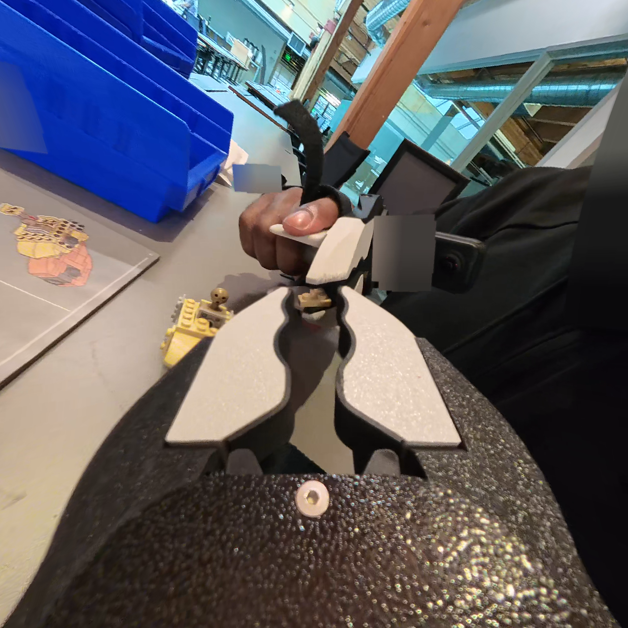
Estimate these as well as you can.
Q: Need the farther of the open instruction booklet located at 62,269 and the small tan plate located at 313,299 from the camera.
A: open instruction booklet
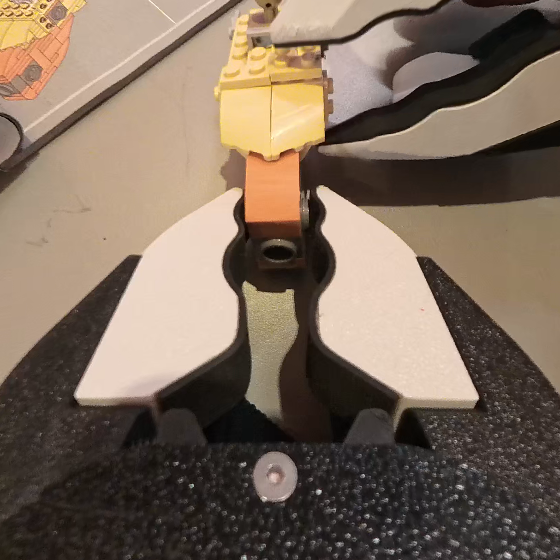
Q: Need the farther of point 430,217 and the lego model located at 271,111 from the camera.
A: point 430,217
